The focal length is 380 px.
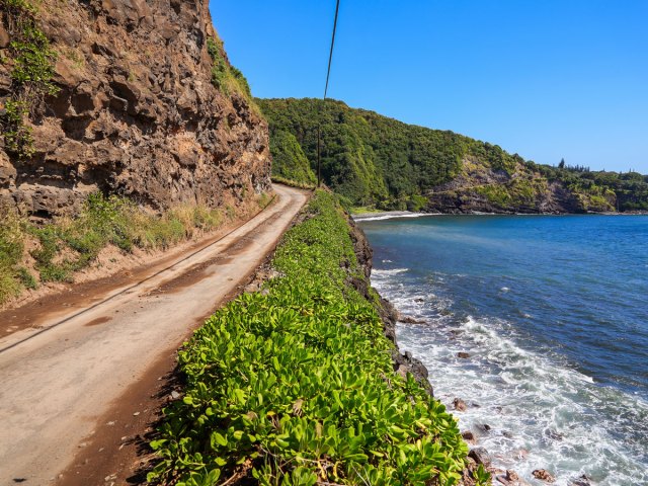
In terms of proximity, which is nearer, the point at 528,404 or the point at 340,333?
the point at 340,333

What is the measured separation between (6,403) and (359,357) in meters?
5.09

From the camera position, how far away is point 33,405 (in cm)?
544

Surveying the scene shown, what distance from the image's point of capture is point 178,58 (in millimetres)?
20641

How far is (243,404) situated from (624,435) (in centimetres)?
1285

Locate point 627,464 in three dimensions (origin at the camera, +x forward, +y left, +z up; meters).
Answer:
(9.96, -7.93, -5.78)

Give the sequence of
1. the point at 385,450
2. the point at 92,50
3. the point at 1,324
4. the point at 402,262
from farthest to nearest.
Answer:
the point at 402,262 > the point at 92,50 > the point at 1,324 > the point at 385,450

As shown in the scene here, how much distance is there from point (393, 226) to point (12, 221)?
64.4m

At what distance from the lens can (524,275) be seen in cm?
3153

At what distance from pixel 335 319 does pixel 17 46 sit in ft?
40.8

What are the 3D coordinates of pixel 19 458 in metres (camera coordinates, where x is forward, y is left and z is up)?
(4.38, 3.50, -2.47)

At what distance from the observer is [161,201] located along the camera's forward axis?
18.1m

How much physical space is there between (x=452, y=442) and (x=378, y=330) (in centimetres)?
351

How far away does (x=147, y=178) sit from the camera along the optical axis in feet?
56.5

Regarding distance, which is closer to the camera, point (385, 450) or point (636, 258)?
point (385, 450)

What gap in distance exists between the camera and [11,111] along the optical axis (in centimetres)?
1070

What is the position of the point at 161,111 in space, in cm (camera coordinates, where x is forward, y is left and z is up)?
(1827, 779, 628)

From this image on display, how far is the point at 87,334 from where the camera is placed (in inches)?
315

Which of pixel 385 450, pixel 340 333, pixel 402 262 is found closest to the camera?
pixel 385 450

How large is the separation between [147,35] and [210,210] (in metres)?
9.47

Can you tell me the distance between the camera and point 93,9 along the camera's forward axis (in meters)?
15.0

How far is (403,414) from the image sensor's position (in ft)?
11.3

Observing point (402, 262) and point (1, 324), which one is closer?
point (1, 324)
